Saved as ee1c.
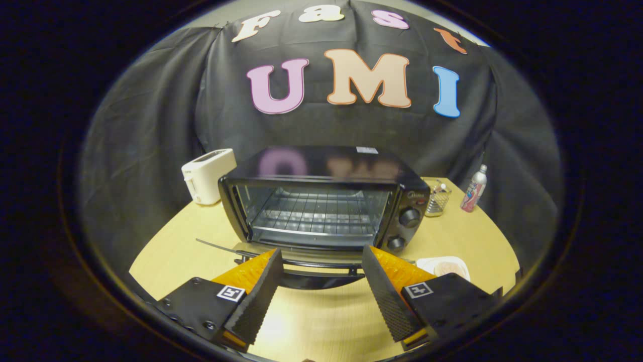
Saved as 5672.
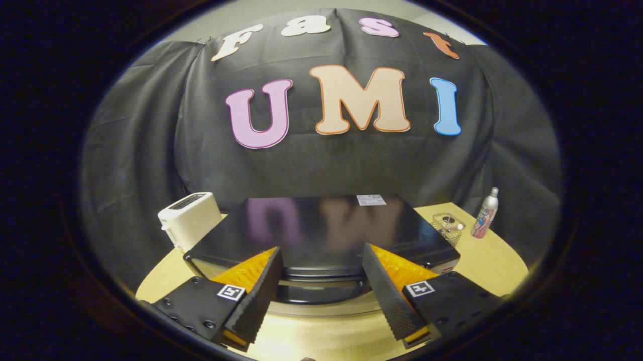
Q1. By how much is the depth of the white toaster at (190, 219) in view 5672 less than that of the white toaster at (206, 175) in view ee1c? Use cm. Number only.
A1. 8.6

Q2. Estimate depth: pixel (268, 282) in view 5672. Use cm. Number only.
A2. 9.3

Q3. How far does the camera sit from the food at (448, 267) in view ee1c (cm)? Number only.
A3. 23.5

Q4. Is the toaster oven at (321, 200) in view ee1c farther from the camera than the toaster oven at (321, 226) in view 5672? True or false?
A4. True.

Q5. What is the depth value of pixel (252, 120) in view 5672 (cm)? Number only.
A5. 52.9

